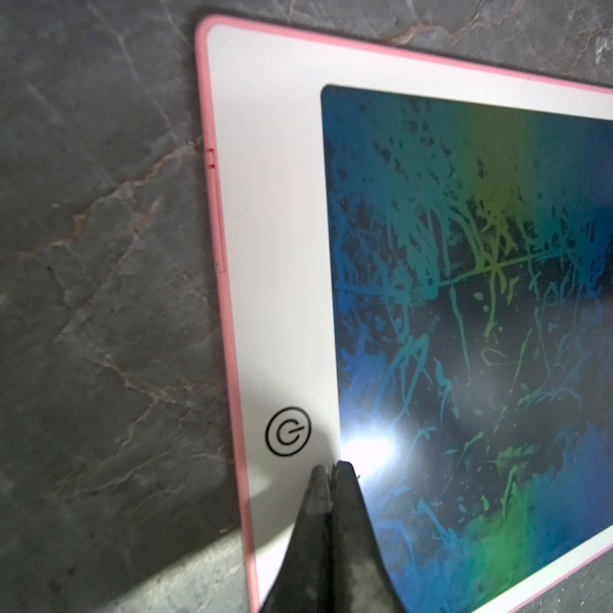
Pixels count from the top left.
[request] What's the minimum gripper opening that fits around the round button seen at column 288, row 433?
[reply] I'd put it at 1.2 centimetres.
